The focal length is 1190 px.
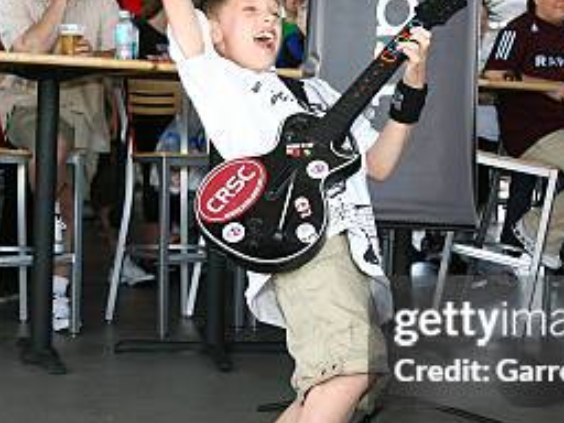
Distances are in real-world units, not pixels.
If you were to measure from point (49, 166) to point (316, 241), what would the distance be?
2080 mm

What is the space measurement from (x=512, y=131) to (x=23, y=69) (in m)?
1.91

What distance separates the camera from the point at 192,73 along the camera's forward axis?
7.30 ft

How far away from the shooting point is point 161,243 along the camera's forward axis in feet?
15.4

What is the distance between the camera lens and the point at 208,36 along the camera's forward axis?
2.32 m

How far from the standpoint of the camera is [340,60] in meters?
3.16

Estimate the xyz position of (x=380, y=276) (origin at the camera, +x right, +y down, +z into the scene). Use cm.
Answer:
(18, 12, 221)

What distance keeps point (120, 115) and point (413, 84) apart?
12.6ft

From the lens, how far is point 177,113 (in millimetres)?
5602

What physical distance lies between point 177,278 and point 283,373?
268 centimetres

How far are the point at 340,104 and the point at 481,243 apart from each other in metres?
2.80

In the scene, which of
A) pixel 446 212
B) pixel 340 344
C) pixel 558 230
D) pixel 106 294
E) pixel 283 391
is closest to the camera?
pixel 340 344

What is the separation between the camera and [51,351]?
3.95 meters

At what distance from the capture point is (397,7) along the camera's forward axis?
10.1 feet

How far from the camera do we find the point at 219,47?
2.34m

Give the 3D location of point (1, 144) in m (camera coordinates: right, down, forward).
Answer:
(-1.42, -0.34, 5.96)

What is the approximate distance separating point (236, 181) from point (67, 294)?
124 inches

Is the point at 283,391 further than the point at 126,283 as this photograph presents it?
No

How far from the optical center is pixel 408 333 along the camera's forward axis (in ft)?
15.6

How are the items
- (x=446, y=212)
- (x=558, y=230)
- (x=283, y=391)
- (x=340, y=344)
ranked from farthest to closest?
(x=558, y=230) → (x=283, y=391) → (x=446, y=212) → (x=340, y=344)

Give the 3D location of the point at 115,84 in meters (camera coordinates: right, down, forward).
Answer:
(-0.80, -0.61, 5.68)

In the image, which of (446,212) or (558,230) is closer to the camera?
(446,212)

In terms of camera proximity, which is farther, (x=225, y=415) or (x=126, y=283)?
(x=126, y=283)
